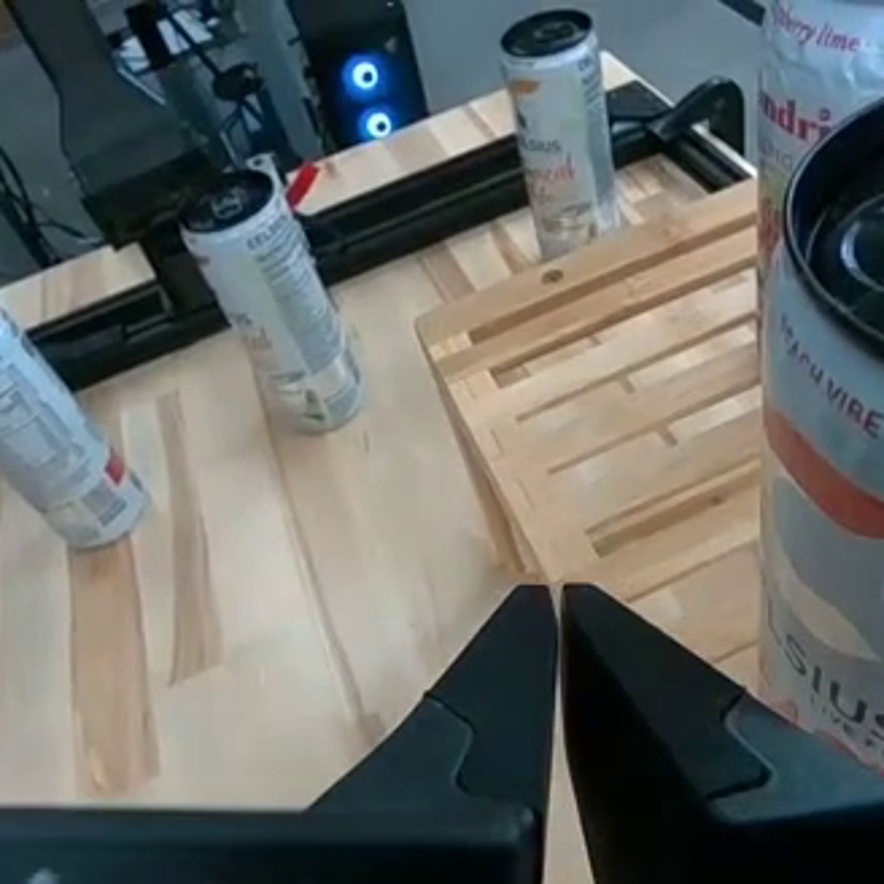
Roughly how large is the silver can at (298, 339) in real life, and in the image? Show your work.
Real span: about 15.7 cm
Edge pixels: (216, 184), (343, 424)
Span in pixels = sqrt((343 - 216)^2 + (424 - 184)^2) = 272 px
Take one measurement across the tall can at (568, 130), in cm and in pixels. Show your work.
Real span: about 5.5 cm
Edge pixels: (517, 141), (607, 123)
Span in pixels = sqrt((607 - 517)^2 + (141 - 123)^2) = 92 px
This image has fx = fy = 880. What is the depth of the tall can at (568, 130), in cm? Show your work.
Depth = focal length * real span / span in pixels = 880 * 5.5 / 92 = 52.6 cm
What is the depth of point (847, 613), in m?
0.096
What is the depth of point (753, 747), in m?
0.066
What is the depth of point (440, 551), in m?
0.476
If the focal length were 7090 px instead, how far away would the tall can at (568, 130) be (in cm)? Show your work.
Depth = focal length * real span / span in pixels = 7090 * 5.5 / 92 = 423.9 cm
